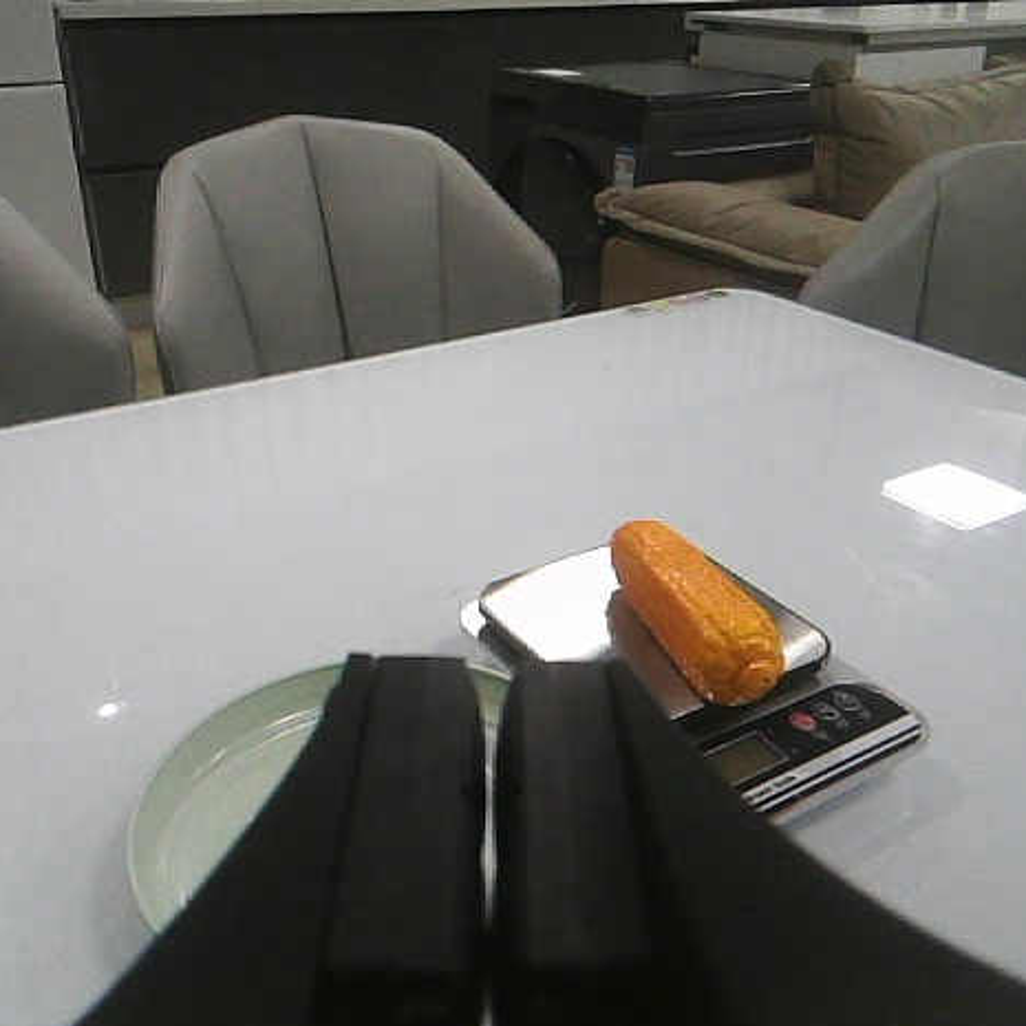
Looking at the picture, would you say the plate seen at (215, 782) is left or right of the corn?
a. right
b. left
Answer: b
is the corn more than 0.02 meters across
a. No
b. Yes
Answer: b
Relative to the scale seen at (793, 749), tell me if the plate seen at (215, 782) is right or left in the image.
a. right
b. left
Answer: b
